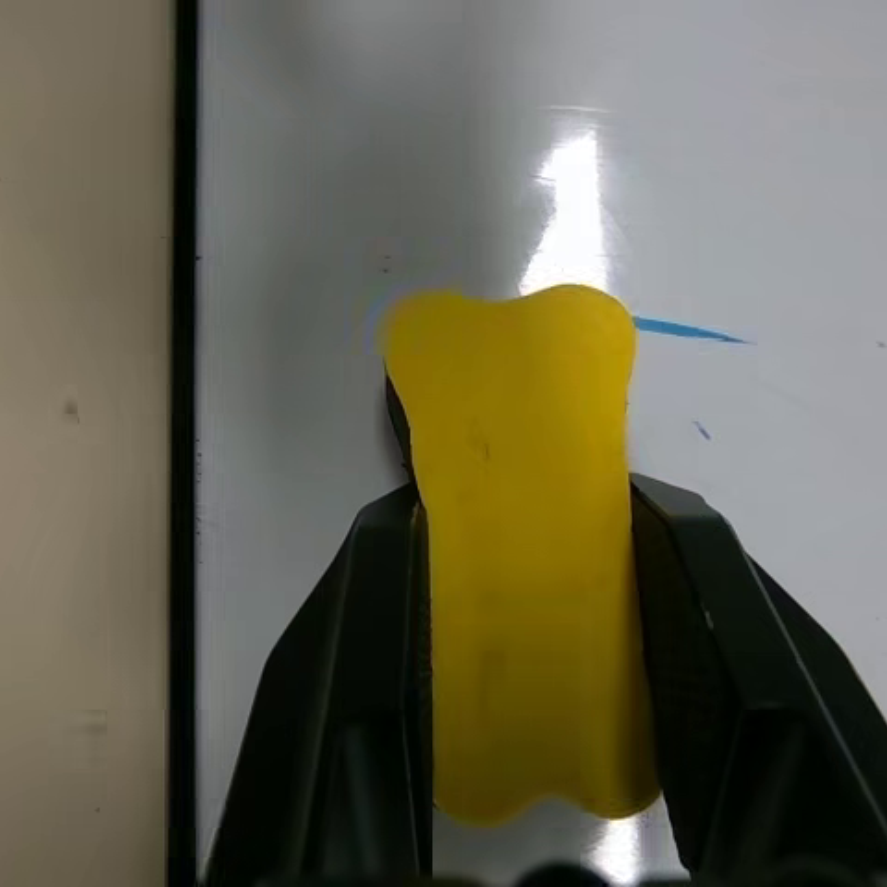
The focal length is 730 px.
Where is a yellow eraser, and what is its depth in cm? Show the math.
Pixel: (522, 557)
Opposite edges: (506, 301), (534, 804)
Size in the image = sqrt((534 - 506)^2 + (804 - 301)^2) = 504 px
Real size: about 5.9 cm
Distance from the camera = focal length * real size / size in the image = 730 * 5.9 / 504 = 8.5 cm
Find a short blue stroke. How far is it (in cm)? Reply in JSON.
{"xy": [688, 333], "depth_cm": 12.4}
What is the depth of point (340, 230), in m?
0.12
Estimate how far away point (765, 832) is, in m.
0.06
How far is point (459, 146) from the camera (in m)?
0.13
